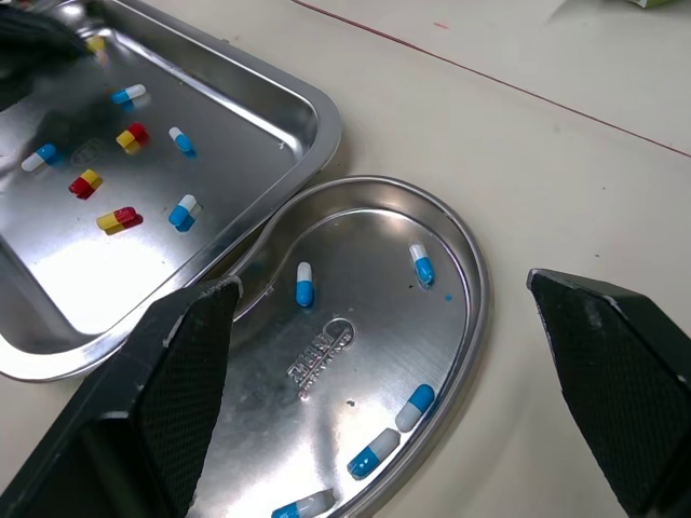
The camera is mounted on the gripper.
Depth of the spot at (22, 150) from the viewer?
It's roughly 28.3 cm from the lens.
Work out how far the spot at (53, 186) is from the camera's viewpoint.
Depth: 26.1 cm.
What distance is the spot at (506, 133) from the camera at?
23.6 cm from the camera.
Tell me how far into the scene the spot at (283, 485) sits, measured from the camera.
Around 15.9 cm.
